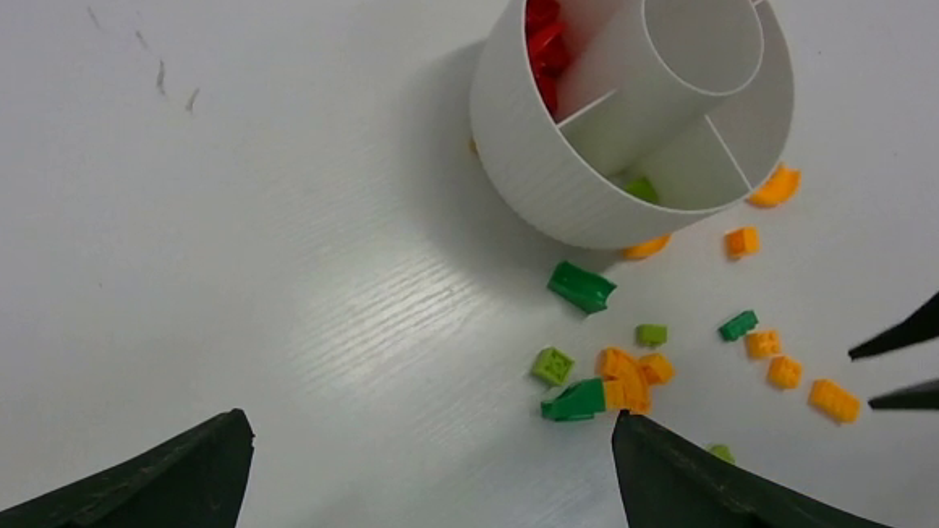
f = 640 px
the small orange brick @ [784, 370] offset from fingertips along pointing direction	16.3 centimeters
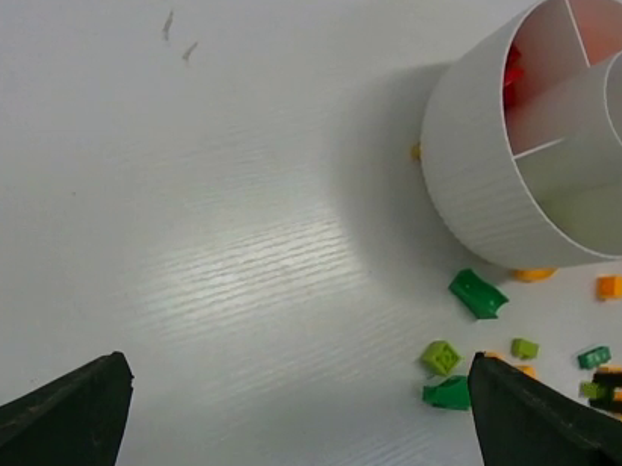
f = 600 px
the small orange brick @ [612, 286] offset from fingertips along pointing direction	19.6 centimeters
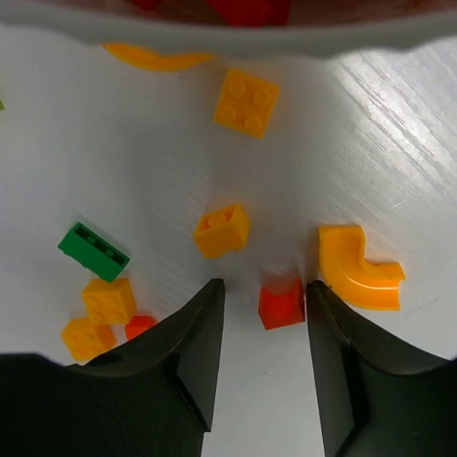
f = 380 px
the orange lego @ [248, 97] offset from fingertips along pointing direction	2.1 centimeters
